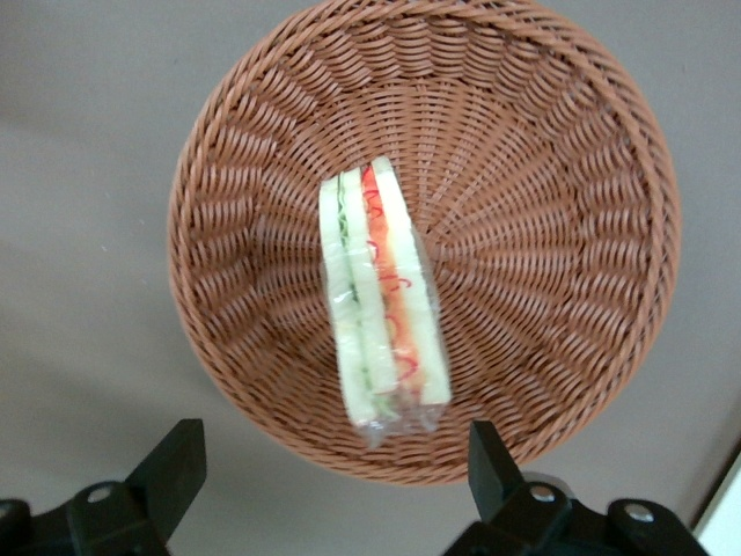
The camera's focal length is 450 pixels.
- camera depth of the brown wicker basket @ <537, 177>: 28 cm
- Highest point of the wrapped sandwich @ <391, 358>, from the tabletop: 13 cm
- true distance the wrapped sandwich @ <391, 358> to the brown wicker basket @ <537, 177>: 16 cm
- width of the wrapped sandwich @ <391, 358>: 5 cm
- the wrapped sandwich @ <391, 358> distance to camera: 21 cm
